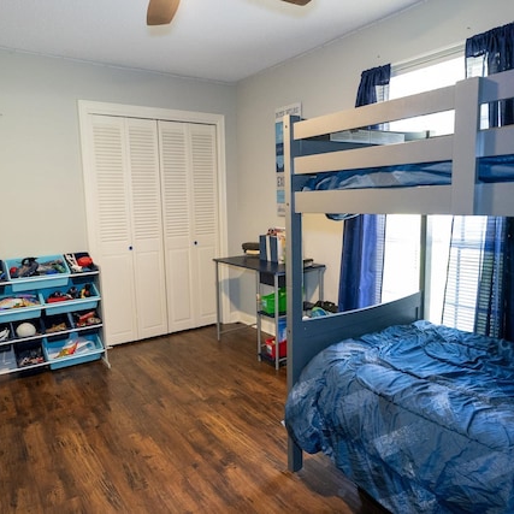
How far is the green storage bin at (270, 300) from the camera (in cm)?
344.7
